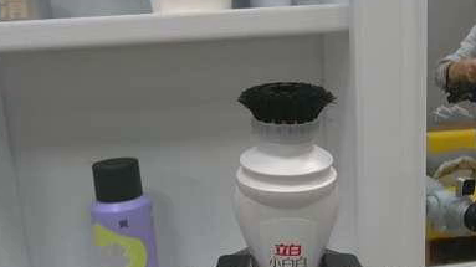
Before I do anything, I need to know how wide the black cap near [117, 176] is.
1: 12.1 cm
2: 5.7 cm
3: 2.7 cm
4: 1.3 cm
3
depth of the black cap near [117, 176]
1: 30.2 cm
2: 13.8 cm
1
Find the real distance, not the image one, between the purple bottle near [123, 224] and the black cap near [117, 176].
1: 1.4 cm
2: 3.0 cm
2
Compute the depth of the purple bottle in camera coordinates.
1: 30.6 cm
2: 64.7 cm
1
